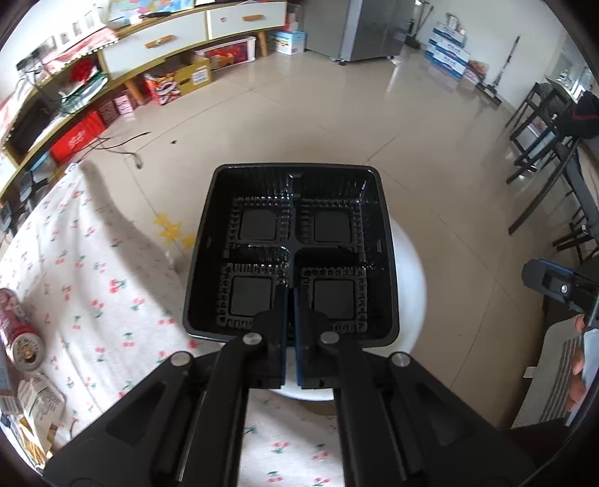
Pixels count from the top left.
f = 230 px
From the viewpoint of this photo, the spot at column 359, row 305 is 0.124 m away.
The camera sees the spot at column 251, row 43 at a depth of 0.904 m.
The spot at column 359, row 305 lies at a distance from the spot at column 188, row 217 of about 0.514 m.
